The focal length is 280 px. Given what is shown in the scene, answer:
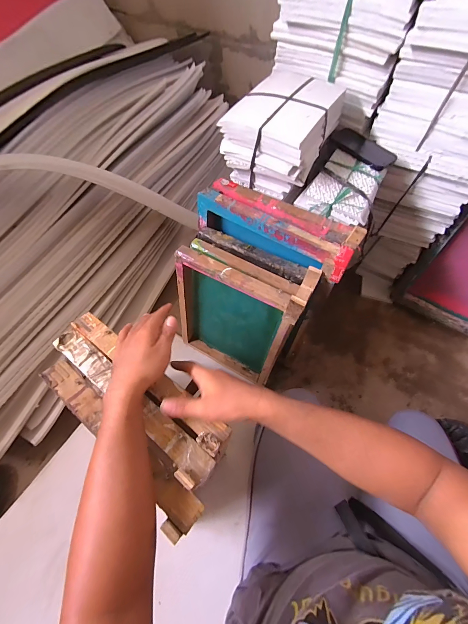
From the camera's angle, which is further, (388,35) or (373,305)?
(373,305)

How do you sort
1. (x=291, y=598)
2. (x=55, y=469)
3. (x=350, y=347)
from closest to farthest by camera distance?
(x=291, y=598)
(x=55, y=469)
(x=350, y=347)

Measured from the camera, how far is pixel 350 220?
2.033 ft

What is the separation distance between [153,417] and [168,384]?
52 mm

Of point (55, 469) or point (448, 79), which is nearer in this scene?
point (448, 79)

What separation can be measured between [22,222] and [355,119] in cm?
93.7

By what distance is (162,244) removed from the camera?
98.9 centimetres

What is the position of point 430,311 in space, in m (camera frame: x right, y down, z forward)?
(0.661, -0.002, 0.951)

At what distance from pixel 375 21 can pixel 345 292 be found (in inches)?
26.51

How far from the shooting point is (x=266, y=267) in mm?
639

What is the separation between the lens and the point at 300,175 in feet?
2.073

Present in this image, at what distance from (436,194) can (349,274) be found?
34.3cm

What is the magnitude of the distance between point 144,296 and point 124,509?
71.4cm

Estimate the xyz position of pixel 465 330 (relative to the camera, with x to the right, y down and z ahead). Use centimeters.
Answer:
(75.5, 6.0, 92.4)

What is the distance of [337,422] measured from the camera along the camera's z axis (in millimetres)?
371

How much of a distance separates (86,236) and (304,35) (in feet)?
2.500

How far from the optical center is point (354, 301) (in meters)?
0.984

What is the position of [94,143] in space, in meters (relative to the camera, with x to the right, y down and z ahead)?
(-0.420, -0.509, 0.854)

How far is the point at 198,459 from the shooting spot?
391 mm

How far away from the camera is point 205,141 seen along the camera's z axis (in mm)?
1057

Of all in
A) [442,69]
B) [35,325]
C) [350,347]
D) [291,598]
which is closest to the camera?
[291,598]

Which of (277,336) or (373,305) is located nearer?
(277,336)

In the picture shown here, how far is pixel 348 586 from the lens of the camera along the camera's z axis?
34.0 cm
